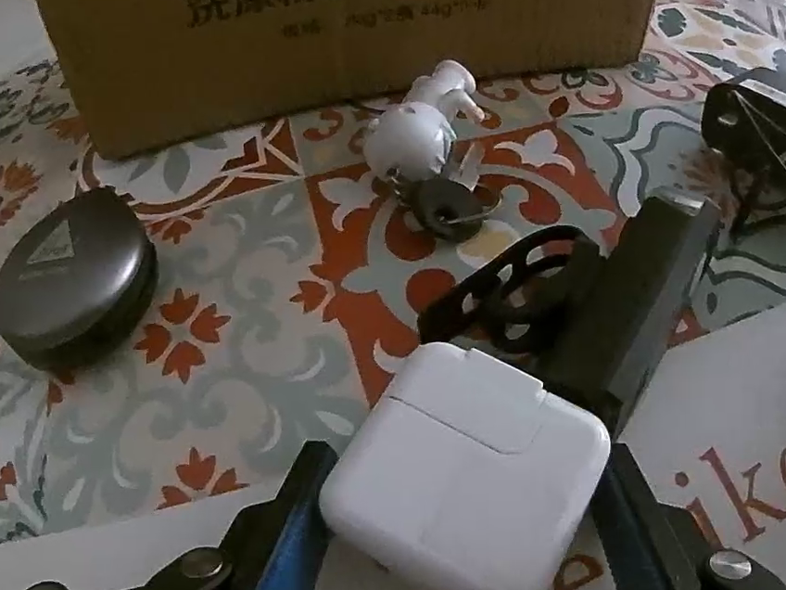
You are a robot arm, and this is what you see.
Pushing the white charger located at (462, 483) to the small white figurine located at (412, 140) moves it, in depth from the camera, farther
Toward the white charger located at (462, 483), the small white figurine located at (412, 140) must move in the image in this vertical direction: down.
